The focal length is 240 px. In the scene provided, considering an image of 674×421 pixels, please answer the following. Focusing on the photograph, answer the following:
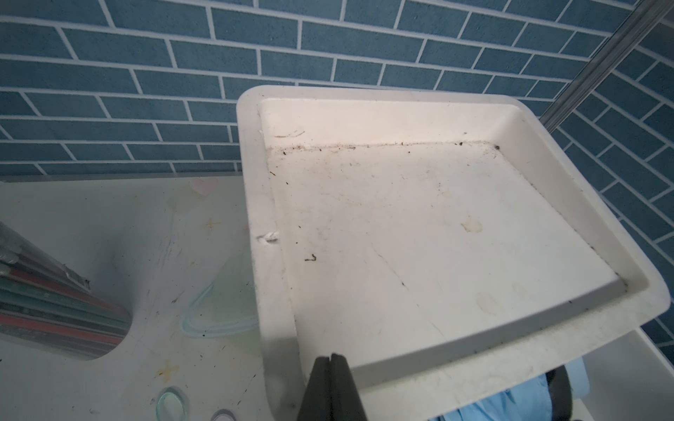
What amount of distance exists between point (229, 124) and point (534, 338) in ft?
1.589

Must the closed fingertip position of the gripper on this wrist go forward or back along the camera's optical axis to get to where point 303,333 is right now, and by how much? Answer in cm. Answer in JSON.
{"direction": "forward", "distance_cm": 2.0}

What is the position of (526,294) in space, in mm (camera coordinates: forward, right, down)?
(144, 120, 40)

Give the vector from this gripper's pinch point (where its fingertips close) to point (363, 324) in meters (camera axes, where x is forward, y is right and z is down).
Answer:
(0.027, 0.017, -0.003)

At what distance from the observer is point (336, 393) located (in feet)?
0.235

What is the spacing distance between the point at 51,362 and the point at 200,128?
1.192 ft

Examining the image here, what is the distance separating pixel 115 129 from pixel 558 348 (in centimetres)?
59.8

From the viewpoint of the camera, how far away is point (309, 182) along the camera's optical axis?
0.552 feet

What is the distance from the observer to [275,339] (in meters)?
0.095

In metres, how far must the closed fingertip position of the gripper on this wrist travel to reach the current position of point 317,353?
0.018

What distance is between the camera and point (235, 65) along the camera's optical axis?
36.5 cm

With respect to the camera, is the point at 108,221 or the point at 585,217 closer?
the point at 585,217

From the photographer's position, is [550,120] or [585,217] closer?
[585,217]

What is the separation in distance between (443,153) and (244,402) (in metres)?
0.343

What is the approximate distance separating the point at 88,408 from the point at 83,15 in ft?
1.436

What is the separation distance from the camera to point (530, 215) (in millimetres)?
181

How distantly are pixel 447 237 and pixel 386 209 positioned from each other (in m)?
0.043

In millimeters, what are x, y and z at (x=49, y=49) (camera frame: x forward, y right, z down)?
(310, -366, -217)

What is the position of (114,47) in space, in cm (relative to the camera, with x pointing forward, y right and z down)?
(32.1, -29.1, -22.7)

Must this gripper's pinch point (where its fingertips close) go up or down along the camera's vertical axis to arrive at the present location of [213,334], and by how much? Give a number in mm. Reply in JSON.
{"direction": "down", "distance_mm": 89}

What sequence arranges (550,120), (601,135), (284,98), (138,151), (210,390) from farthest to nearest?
1. (550,120)
2. (601,135)
3. (138,151)
4. (210,390)
5. (284,98)

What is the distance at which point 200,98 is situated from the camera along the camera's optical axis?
39.1cm

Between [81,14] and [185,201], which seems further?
[185,201]

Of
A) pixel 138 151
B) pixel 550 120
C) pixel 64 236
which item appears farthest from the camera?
pixel 550 120

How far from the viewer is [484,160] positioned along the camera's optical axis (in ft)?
0.689

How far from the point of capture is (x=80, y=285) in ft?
0.777

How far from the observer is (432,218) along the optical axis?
16.6cm
